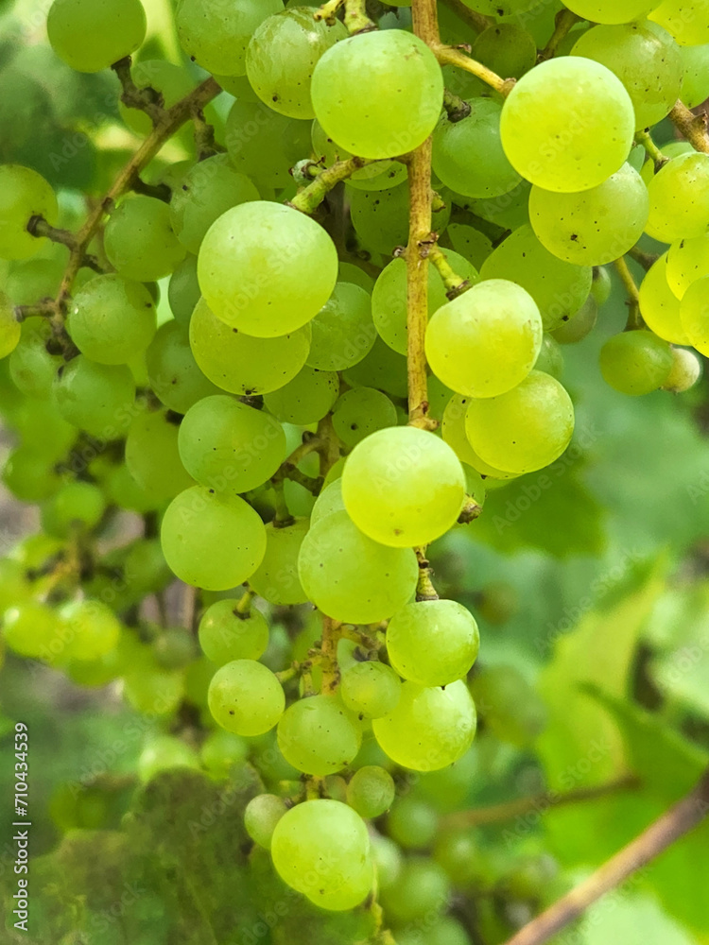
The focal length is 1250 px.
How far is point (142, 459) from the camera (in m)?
0.20
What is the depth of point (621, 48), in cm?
15.4
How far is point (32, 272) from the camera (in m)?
0.21
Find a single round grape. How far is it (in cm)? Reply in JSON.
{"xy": [567, 124], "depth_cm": 13.5}
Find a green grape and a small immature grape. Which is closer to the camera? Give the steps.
Green grape: at (267, 268), depth ~ 13.5 cm
Small immature grape: at (246, 697), depth ~ 17.1 cm
Depths: 13.5 < 17.1
Closer to the camera: green grape
